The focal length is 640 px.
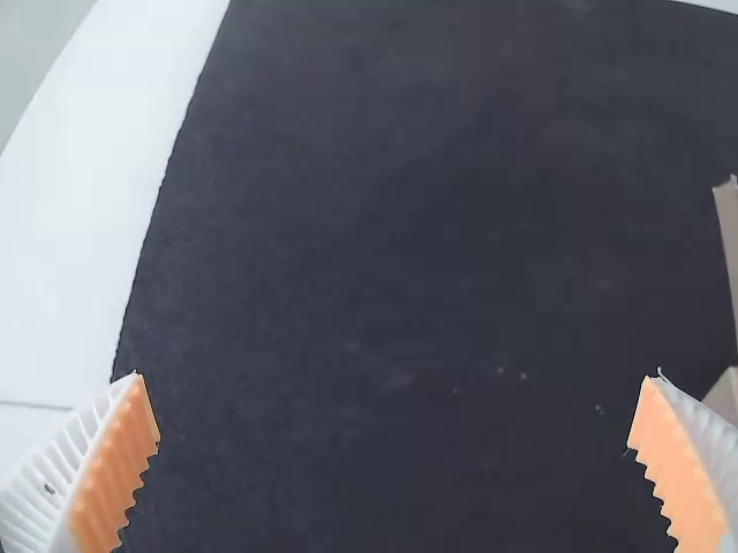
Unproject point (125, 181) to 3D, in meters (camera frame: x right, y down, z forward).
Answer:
(-0.267, -0.105, 0.564)

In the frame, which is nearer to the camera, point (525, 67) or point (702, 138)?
point (702, 138)

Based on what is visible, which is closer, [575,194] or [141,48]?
[575,194]

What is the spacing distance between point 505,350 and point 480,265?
0.078 m

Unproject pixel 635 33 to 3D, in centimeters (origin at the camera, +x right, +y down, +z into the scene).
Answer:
(31.3, -33.5, 72.1)

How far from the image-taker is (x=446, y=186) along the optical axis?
544 mm

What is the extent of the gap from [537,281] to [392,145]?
193 mm

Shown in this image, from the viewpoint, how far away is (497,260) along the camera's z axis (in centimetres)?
49.5

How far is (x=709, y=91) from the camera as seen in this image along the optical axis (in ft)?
2.132

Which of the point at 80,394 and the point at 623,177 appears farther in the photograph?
the point at 623,177

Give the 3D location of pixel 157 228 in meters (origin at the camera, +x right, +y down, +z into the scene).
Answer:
(-0.210, -0.052, 0.520)

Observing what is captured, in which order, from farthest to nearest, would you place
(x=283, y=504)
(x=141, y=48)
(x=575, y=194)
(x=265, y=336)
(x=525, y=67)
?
(x=141, y=48), (x=525, y=67), (x=575, y=194), (x=265, y=336), (x=283, y=504)

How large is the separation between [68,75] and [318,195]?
18.04 inches

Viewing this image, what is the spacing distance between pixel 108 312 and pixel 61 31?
568 millimetres

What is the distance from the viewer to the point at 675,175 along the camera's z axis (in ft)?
1.830

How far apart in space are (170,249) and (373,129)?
22.2 cm

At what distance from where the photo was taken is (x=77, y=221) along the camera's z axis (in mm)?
537

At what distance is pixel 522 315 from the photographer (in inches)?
18.35

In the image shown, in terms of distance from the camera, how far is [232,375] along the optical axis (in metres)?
0.437

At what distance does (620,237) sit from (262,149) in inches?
13.16

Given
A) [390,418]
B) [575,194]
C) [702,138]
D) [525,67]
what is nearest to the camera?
[390,418]

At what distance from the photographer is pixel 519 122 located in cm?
59.6

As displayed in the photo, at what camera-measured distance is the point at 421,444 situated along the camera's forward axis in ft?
1.337
